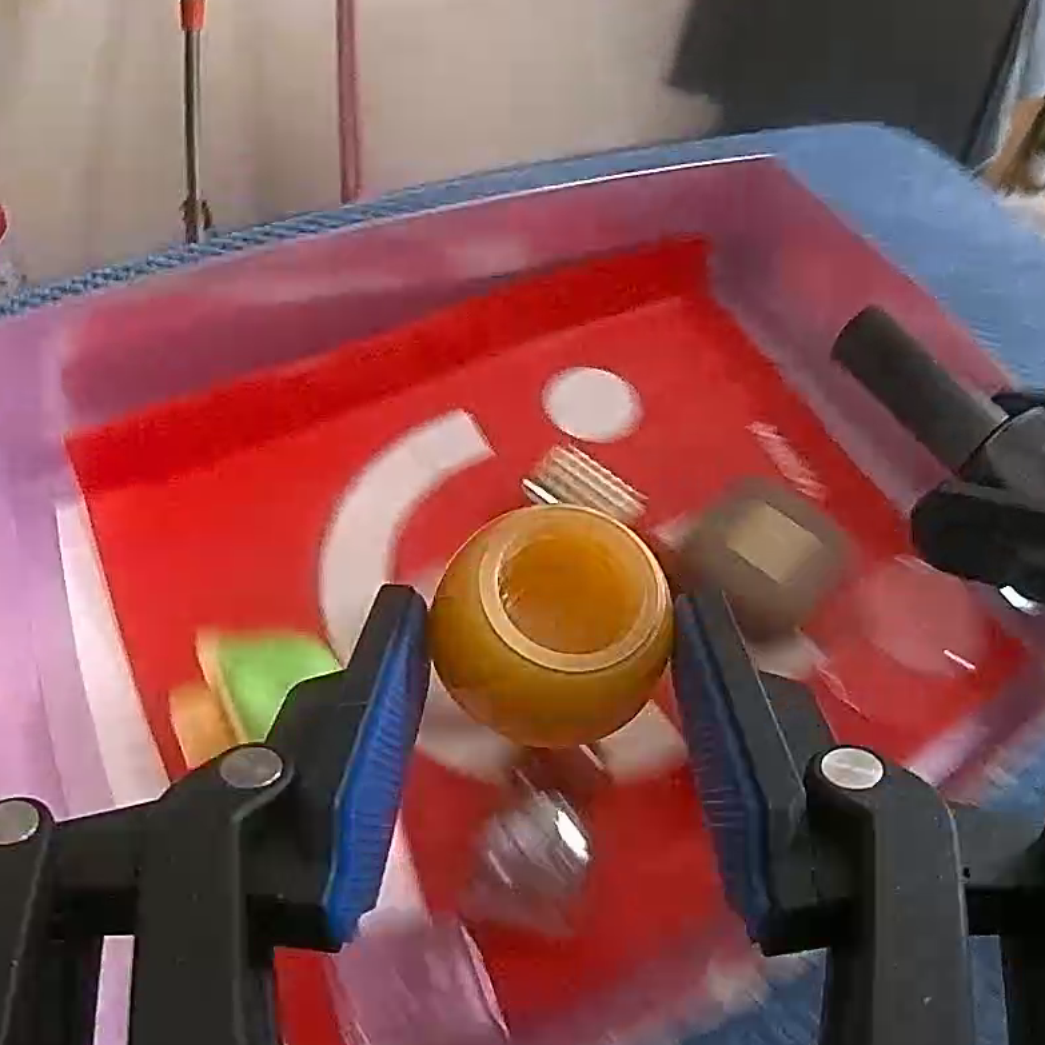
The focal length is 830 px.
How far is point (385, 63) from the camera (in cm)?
127.4
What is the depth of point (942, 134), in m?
1.121
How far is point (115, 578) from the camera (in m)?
0.229
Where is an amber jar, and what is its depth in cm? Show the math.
Location: (550, 645)
Edges: (467, 714), (642, 539)
Apparent size = √((642 - 467)² + (714 - 539)²) = 247 px
Real size ≈ 3.5 cm
Distance from the camera = focal length × real size / apparent size = 830 × 3.5 / 247 = 11.8 cm
